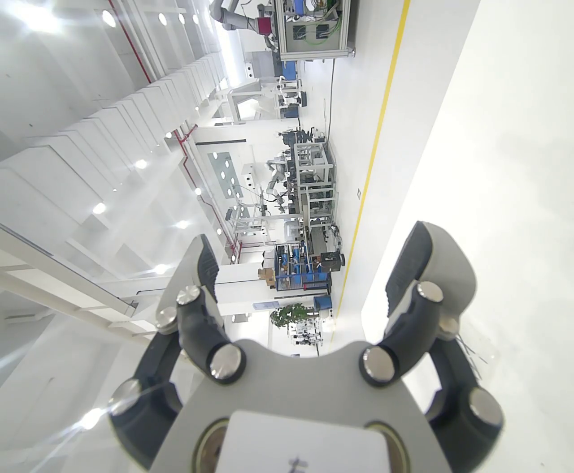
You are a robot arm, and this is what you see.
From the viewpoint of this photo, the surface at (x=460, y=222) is 0.29 m away.
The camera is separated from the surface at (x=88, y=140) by 2.99 m.
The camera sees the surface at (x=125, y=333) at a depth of 4.64 m.
